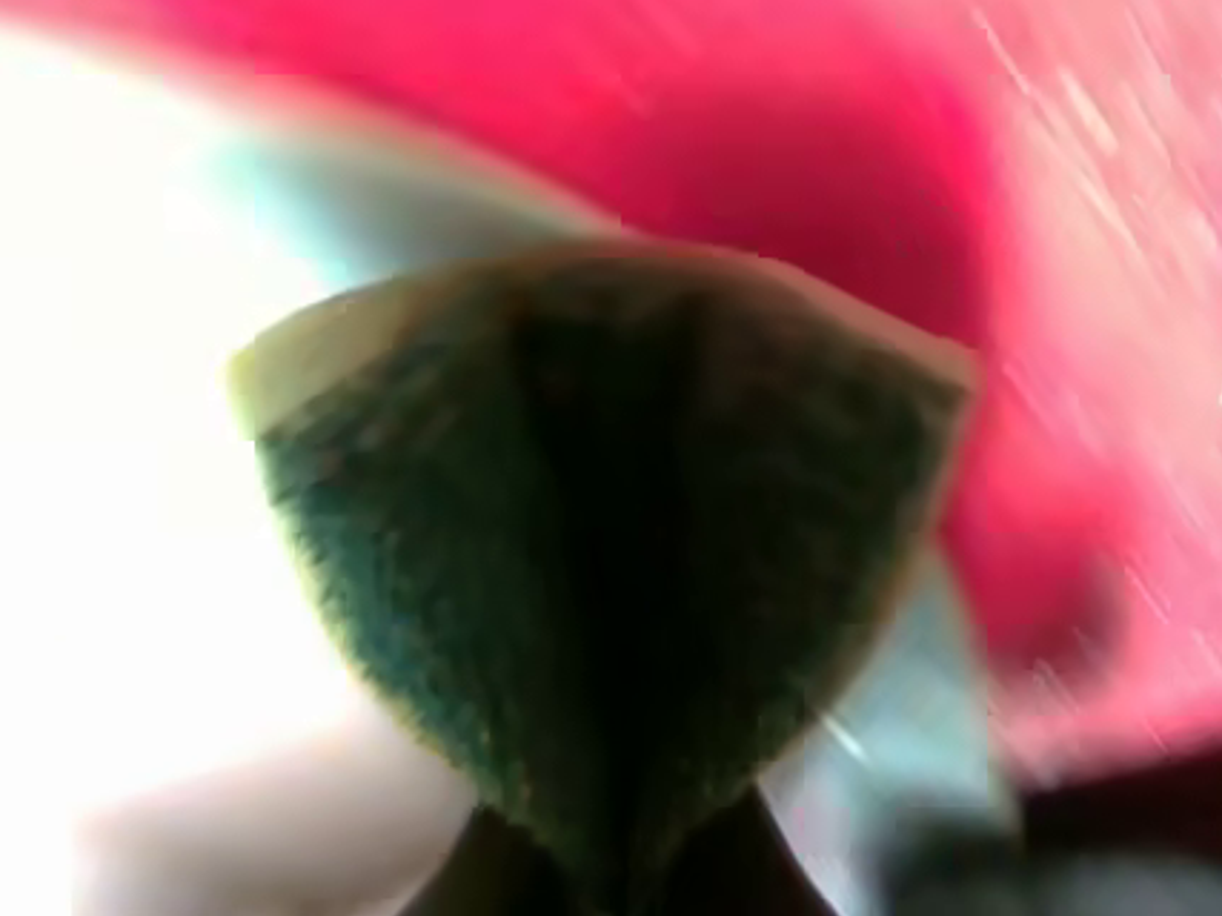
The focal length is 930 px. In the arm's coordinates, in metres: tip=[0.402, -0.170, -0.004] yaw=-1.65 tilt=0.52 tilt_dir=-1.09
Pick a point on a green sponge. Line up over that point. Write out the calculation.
Green sponge: at (642, 565)
Where the gripper would land: (587, 709)
Gap right in the picture ~ -0.005 m (measured parallel to the ground, though from here the point appears right of the landing spot)
Gap up in the picture ~ 0.025 m
Picture right, in the arm's axes = (cos(yaw), sin(yaw)) = (cos(-1.65), sin(-1.65)) = (-0.079, -0.997)
Picture up, in the arm's axes = (-sin(yaw), cos(yaw)) = (0.997, -0.079)
Move = gap right * picture right + gap up * picture up = -0.005 * (-0.079, -0.997) + 0.025 * (0.997, -0.079) = (0.025, 0.003) m
Target = tip + move = (0.402, -0.170) + (0.025, 0.003) = (0.427, -0.167) m
Length of the move = sqrt(0.025**2 + 0.003**2) = 0.025 m
Lined up before the move (within 0.02 m)? 0.025 >= 0.02, so no
